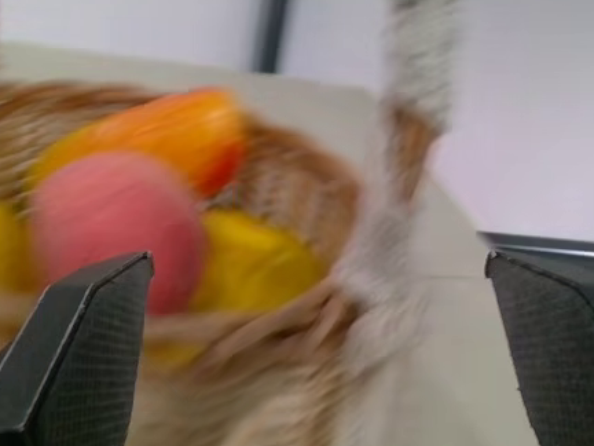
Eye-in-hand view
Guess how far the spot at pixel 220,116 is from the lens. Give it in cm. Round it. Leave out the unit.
25

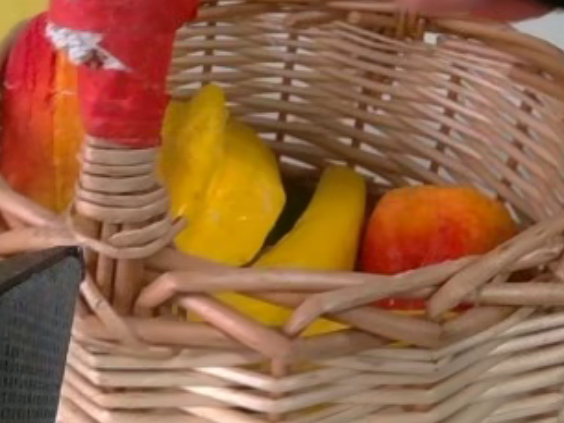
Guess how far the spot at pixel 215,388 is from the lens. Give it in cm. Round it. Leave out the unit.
15

